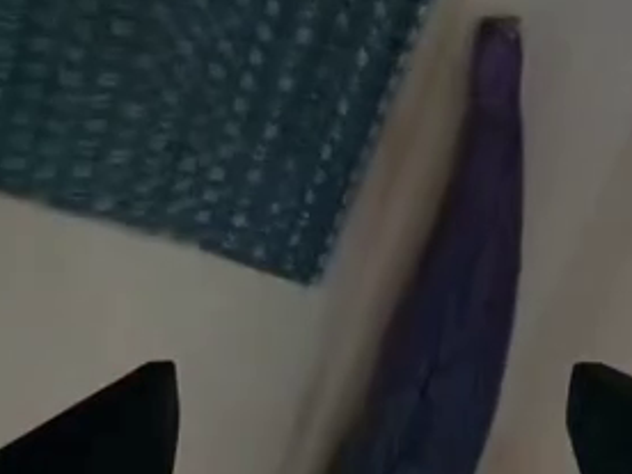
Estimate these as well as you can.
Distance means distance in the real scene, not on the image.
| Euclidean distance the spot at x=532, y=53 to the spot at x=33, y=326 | 13.1 cm |
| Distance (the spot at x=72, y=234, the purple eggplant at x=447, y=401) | 9.5 cm |
